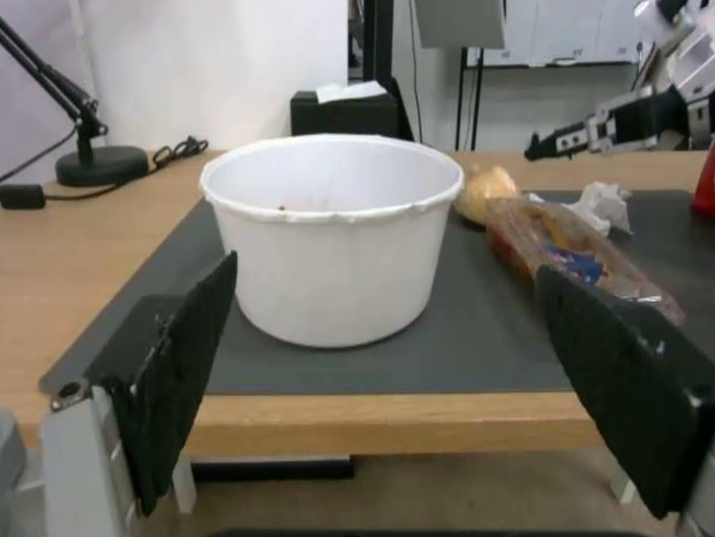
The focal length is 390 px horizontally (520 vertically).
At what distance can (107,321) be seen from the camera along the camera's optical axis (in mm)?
346

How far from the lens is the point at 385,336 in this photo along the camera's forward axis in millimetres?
330

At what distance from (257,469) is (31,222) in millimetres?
878

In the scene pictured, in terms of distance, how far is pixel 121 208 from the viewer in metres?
0.565

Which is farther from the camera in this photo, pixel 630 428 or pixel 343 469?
pixel 343 469

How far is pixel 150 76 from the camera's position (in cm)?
82.4

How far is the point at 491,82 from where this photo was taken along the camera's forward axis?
2956mm

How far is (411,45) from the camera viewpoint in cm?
277.9

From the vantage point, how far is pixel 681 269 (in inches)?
15.95

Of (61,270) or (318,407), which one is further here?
(61,270)

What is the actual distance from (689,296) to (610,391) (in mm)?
372

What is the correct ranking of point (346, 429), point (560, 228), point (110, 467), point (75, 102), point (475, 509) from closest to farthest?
point (110, 467), point (346, 429), point (560, 228), point (75, 102), point (475, 509)

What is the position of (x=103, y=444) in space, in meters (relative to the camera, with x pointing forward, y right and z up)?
(0.067, -0.045, -0.023)

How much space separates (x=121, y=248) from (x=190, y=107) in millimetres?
457

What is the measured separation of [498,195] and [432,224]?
21.3 cm

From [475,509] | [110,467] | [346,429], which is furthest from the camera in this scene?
[475,509]

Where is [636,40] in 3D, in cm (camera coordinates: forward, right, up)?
(276.5, 197.3, 120.8)

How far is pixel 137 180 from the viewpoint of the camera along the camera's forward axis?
675 millimetres

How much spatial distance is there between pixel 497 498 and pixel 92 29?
136.5cm

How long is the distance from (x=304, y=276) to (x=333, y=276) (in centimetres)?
2.2

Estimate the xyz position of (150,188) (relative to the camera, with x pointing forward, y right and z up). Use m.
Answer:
(0.645, -0.344, 0.100)

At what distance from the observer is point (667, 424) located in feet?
0.250

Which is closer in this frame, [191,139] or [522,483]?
[191,139]
